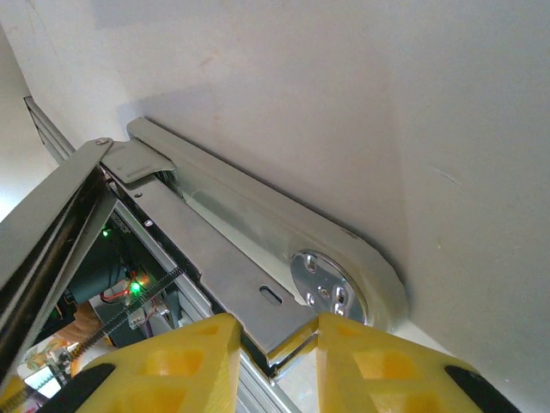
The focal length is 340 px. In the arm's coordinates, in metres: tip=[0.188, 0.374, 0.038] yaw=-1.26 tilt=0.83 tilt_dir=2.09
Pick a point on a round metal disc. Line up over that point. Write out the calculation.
Round metal disc: at (325, 286)
Going straight down, the gripper lands at: (316, 296)
Error right in the picture ≈ 0.003 m
Error up in the picture ≈ 0.006 m
Picture right, in the arm's axes = (cos(yaw), sin(yaw)) = (cos(-1.26), sin(-1.26)) = (0.306, -0.952)
Picture up, in the arm's axes = (-sin(yaw), cos(yaw)) = (0.952, 0.306)
Move = error right × picture right + error up × picture up = 0.003 × (0.306, -0.952) + 0.006 × (0.952, 0.306) = (0.007, -0.001) m
Goal = tip + move = (0.188, 0.374) + (0.007, -0.001) = (0.195, 0.373) m
Length of the move = √(0.007² + (-0.001)²) = 0.007 m
Already lined up (within 0.02 m)? 0.007 < 0.02, so yes
